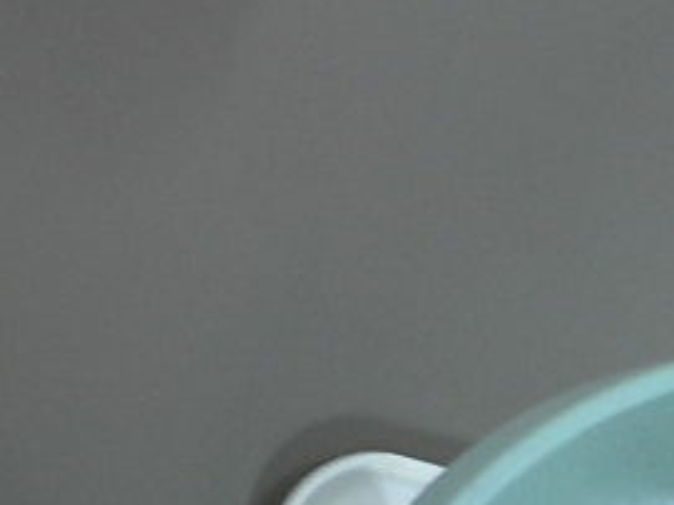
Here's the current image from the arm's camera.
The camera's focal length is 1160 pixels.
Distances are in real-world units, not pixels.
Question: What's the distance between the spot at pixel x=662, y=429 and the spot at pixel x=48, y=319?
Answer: Roughly 21.8 centimeters.

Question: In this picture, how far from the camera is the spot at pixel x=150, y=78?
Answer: Somewhere near 35.9 centimeters.

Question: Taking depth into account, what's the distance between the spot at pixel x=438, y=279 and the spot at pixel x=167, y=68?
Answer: About 11.5 centimeters.

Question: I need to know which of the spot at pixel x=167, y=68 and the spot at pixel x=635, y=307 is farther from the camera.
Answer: That's the spot at pixel x=635, y=307.

